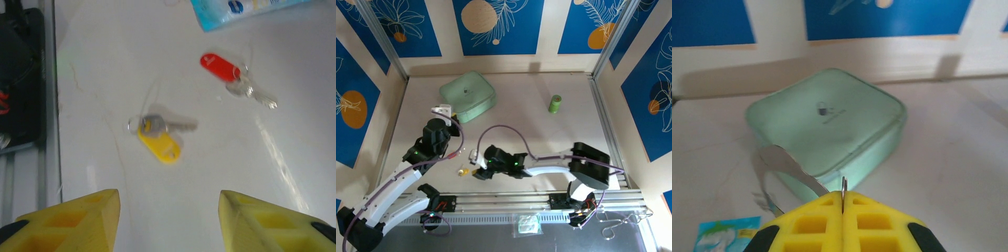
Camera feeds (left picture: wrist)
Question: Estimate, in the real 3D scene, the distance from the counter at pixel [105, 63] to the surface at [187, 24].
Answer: 11.4 cm

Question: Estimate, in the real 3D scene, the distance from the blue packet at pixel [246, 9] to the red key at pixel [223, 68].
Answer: 9.3 cm

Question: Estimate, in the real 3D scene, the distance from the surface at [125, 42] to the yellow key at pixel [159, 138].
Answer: 13.4 cm

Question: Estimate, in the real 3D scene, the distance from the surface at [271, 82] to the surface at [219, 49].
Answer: 6.9 cm

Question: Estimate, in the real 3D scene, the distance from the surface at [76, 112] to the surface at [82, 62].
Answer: 6.6 cm

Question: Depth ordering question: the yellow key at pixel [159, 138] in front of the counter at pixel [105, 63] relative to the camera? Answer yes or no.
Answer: yes

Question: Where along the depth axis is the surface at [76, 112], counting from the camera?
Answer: 21.1 cm

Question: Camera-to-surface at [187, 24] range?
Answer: 25.9 cm

